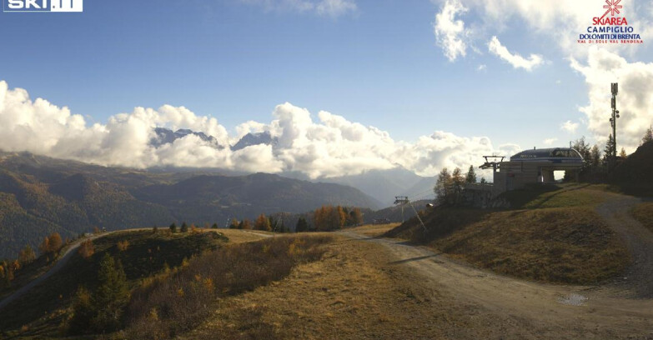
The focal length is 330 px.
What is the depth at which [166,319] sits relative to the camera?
733 inches

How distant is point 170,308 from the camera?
20.1m

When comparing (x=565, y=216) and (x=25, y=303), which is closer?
(x=565, y=216)

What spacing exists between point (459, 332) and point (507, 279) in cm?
1237

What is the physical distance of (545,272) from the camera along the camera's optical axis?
2495 centimetres

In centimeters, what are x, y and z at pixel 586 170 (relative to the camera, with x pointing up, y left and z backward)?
(-9, -5352, -6838)

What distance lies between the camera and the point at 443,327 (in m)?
16.2

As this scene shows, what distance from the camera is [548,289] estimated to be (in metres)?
22.1

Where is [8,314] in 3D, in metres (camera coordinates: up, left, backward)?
(-24.17, 53.08, -55.53)

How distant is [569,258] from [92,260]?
8624 cm

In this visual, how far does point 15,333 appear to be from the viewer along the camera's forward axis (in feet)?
128

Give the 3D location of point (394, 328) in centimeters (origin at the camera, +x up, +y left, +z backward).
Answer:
(-782, -332, -1636)

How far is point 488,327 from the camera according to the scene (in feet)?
51.6

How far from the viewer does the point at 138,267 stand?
217 feet

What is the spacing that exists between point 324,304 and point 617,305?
1587 centimetres

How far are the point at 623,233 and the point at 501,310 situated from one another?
18413mm

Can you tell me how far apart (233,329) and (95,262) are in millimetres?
73032

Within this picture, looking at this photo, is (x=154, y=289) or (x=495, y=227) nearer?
(x=154, y=289)

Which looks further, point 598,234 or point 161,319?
point 598,234

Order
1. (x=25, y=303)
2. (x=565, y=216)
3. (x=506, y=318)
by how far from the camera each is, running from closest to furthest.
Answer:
(x=506, y=318) < (x=565, y=216) < (x=25, y=303)

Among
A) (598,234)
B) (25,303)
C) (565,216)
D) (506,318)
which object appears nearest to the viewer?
(506,318)

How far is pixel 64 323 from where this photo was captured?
31234 mm

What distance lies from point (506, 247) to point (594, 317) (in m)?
16.4
